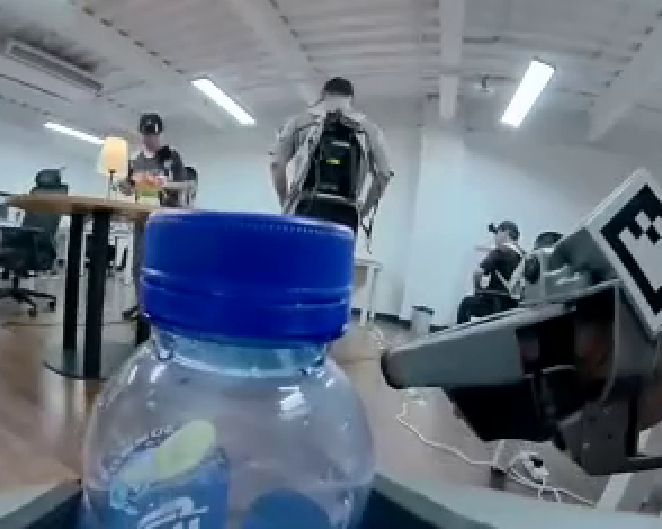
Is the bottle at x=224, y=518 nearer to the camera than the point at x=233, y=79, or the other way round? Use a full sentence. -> Of the bottle at x=224, y=518 and the point at x=233, y=79, the one nearer the lens is the bottle at x=224, y=518.
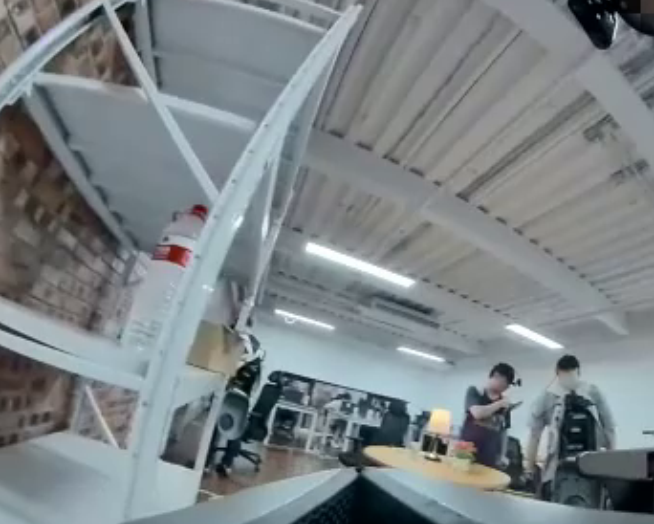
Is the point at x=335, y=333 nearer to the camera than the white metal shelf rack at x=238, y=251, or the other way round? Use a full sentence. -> Of the point at x=335, y=333 and the white metal shelf rack at x=238, y=251, the one nearer the lens is the white metal shelf rack at x=238, y=251.
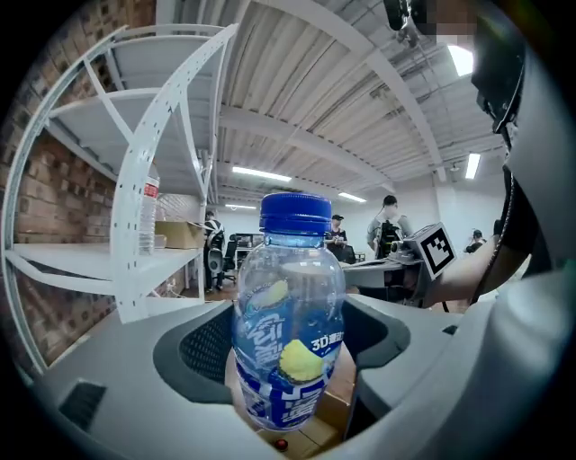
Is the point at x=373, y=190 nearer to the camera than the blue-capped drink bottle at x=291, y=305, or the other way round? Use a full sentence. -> Of the point at x=373, y=190 and the blue-capped drink bottle at x=291, y=305, the one nearer the lens is the blue-capped drink bottle at x=291, y=305.
